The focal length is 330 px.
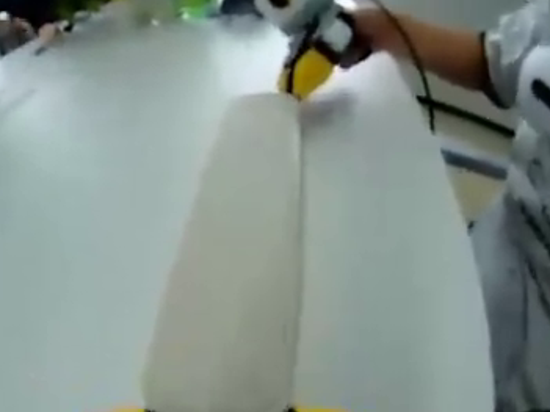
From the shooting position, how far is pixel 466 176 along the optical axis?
156.9 centimetres

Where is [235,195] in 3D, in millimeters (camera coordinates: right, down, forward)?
(-23, -7, 192)

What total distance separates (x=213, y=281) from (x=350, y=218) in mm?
98

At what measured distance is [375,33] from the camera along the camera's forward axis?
335 millimetres

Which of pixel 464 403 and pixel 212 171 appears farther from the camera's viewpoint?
pixel 212 171

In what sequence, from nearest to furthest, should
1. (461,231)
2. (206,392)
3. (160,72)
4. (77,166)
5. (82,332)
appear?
(206,392)
(82,332)
(461,231)
(77,166)
(160,72)

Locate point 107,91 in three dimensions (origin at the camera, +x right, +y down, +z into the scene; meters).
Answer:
(-0.201, -0.154, 0.360)

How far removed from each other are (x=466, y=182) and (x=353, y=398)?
1733 mm

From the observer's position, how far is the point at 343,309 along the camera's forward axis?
0.515ft

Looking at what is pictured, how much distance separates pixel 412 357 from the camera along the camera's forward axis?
0.455 feet

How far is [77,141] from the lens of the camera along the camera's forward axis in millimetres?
270

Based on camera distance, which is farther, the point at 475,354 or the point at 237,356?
the point at 475,354

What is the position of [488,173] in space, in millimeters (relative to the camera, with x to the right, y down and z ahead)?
(336, -68, 438)

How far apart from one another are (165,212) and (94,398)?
12.1cm

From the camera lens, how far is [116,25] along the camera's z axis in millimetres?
756

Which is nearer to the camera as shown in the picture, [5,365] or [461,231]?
[5,365]

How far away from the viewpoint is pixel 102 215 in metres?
0.20

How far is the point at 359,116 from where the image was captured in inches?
12.29

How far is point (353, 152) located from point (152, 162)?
15.8 centimetres

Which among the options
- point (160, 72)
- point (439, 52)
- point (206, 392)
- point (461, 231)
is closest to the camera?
point (206, 392)

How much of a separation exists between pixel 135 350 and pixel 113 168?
0.16 meters

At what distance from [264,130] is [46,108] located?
314 mm

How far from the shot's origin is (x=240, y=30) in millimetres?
581
